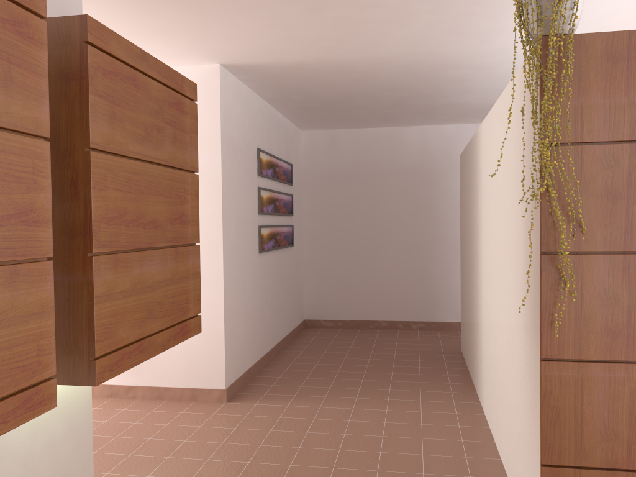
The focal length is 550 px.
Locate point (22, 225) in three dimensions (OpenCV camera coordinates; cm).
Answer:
(-78, -4, 146)

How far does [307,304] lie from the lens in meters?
7.03

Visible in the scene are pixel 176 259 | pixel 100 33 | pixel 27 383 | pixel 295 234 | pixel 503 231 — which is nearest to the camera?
pixel 27 383

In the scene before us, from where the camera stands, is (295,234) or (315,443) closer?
(315,443)

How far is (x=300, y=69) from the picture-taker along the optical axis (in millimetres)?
4211

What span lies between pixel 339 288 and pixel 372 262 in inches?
21.0

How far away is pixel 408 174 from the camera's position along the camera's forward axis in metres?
6.77

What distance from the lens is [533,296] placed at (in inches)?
85.9

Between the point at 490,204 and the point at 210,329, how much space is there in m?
2.19

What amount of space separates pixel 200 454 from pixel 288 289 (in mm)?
3083

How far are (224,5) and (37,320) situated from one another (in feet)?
6.84

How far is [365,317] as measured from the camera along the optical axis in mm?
6909

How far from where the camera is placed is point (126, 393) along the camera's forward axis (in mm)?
4218

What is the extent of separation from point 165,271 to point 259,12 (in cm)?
161

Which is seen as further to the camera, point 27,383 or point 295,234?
point 295,234

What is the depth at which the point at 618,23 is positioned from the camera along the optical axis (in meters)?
3.30

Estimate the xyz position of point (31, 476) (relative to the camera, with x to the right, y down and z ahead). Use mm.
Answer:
(-1052, 872, 2022)

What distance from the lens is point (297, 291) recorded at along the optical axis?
21.7ft

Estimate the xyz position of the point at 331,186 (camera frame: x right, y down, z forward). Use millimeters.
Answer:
(176, -653, 6936)

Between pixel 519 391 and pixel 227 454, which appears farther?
pixel 227 454

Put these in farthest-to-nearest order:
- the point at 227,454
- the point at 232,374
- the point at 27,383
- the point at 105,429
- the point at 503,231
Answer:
the point at 232,374, the point at 105,429, the point at 227,454, the point at 503,231, the point at 27,383

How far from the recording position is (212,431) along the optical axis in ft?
11.5

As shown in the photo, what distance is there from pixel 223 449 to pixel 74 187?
2036 millimetres
